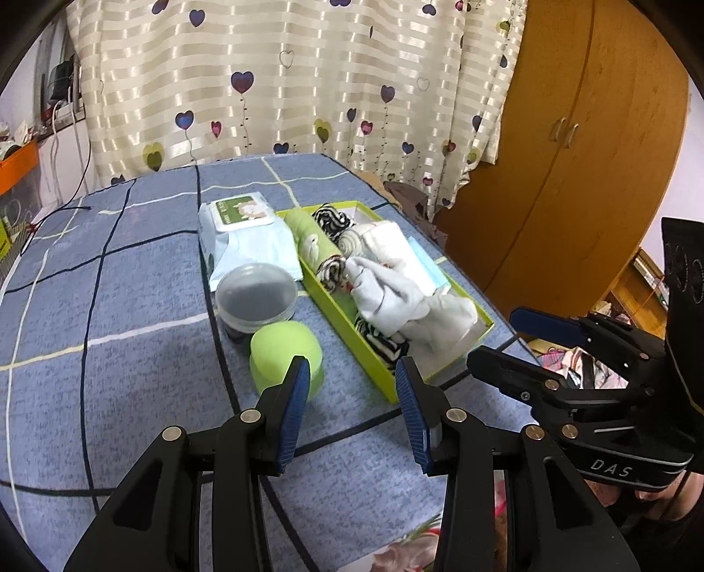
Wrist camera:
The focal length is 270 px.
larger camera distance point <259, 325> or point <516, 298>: Point <516, 298>
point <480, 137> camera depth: 79.7 centimeters
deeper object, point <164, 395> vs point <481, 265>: Point <481, 265>
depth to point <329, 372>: 23.9 centimeters
